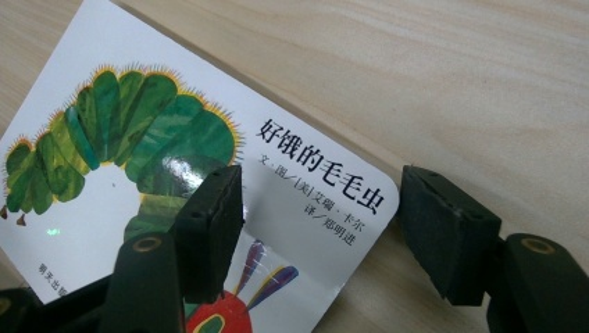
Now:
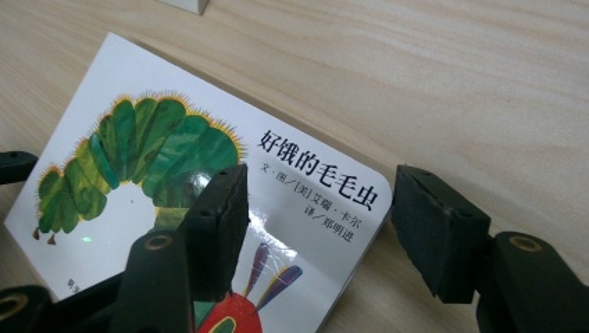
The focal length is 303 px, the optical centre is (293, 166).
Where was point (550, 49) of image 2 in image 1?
[528, 26]
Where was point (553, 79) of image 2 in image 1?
[530, 59]
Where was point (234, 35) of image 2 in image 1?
[200, 13]
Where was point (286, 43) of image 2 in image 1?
[256, 22]
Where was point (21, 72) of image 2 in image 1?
out of view
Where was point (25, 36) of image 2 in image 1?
out of view
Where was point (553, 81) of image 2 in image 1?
[530, 60]
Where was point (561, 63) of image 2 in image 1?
[539, 41]
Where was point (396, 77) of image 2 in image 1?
[370, 57]
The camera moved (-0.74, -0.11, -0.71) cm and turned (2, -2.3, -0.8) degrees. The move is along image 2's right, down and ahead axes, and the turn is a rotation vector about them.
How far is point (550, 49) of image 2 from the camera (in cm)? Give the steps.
Match in image 1: (528, 26)
Lens distortion: small
With the camera's turn undone = (528, 26) rotated by (-2, 2.3, 0.8) degrees = (546, 38)
Shift in y = 38 − 49 = -11 px
Pixels from centre = 38 − 166 = -128 px
Depth = (focal length × move down − pixels from centre × move ahead) / shift = (303 × (-0.11) − (-128) × (-0.71)) / (-11) = (-33.33 − 90.88) / (-11) = -124.21 / (-11) = 11.3 cm
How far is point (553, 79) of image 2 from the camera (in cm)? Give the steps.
Match in image 1: (530, 59)
Lens distortion: small
With the camera's turn undone = (530, 59) rotated by (-2, 2.3, 0.8) degrees = (549, 71)
Shift in y = 71 − 79 = -8 px, too small to triangulate
Depth by eye ≈ 10.9 cm
